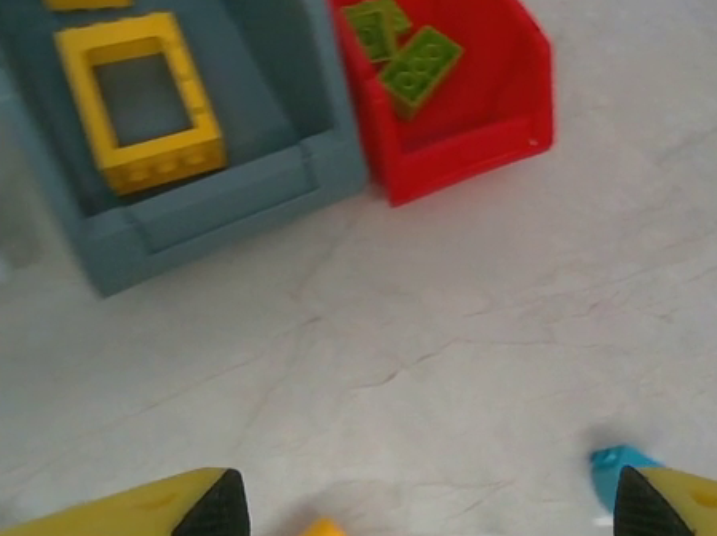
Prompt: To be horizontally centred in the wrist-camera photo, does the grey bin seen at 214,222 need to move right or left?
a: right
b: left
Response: a: right

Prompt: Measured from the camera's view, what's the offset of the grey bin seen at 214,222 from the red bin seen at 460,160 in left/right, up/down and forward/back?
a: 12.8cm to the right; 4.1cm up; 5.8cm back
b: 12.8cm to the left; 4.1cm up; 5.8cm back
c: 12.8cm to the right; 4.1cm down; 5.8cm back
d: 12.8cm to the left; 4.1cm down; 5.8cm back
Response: d: 12.8cm to the left; 4.1cm down; 5.8cm back

